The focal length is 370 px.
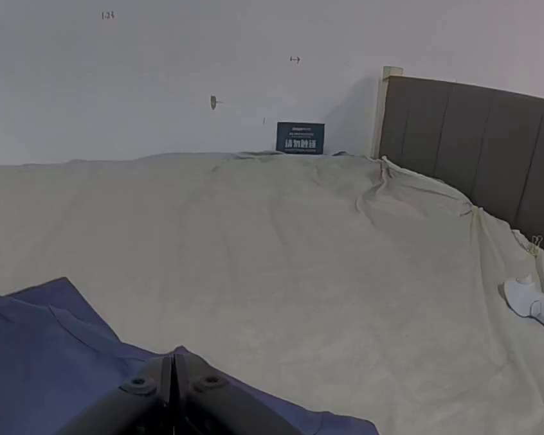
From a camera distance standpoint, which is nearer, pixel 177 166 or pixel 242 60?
pixel 177 166

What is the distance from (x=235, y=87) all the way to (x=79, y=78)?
50.4 cm

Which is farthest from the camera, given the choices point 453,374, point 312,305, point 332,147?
point 332,147

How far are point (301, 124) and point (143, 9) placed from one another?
2.112 ft

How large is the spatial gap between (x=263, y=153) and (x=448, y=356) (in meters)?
0.87

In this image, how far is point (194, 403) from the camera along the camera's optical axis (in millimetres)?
78

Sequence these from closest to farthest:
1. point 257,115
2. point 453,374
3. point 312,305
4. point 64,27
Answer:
point 453,374 → point 312,305 → point 64,27 → point 257,115

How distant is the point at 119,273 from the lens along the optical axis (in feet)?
1.54

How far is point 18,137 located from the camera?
96.8 cm

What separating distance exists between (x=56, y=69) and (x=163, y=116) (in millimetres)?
381

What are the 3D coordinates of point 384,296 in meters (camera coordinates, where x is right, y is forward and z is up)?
(0.161, 0.499, -0.109)

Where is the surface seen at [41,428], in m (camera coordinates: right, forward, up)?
(-0.183, 0.234, -0.187)

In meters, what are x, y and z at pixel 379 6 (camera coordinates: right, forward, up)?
(0.426, 1.159, 0.738)

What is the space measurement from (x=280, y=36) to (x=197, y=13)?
0.28 m

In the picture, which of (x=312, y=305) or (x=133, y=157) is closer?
(x=312, y=305)

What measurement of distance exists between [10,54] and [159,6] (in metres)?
0.51

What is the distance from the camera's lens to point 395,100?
113.6 centimetres

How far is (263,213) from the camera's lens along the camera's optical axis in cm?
71.8

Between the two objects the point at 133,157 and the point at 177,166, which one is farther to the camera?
the point at 133,157

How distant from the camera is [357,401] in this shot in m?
0.33

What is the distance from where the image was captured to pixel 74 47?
0.93 metres

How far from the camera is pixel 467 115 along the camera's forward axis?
0.83m

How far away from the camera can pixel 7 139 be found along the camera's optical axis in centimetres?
95.6
